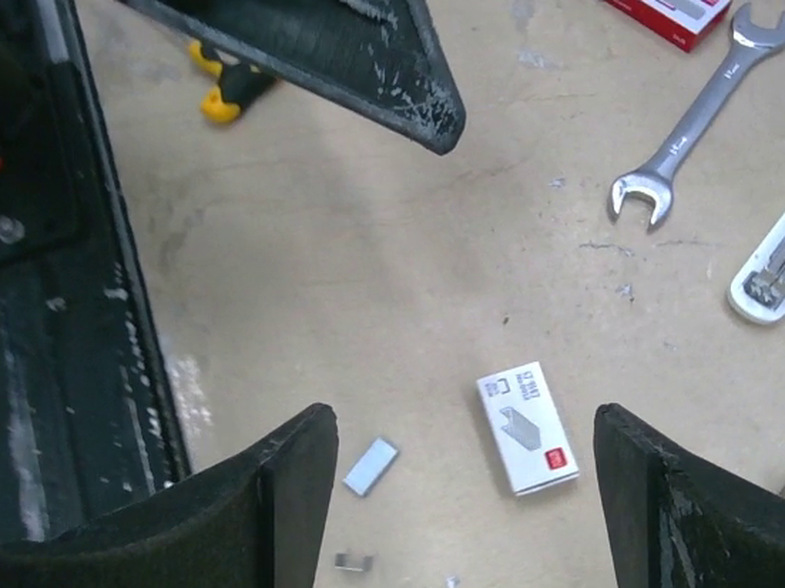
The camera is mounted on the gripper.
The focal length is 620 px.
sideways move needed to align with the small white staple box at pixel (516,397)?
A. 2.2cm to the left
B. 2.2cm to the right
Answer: B. 2.2cm to the right
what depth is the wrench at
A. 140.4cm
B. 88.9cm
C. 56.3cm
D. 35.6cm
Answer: D. 35.6cm
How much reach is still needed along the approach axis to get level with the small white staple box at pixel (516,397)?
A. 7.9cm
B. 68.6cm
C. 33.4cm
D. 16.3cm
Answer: A. 7.9cm
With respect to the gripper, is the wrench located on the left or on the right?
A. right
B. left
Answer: A. right
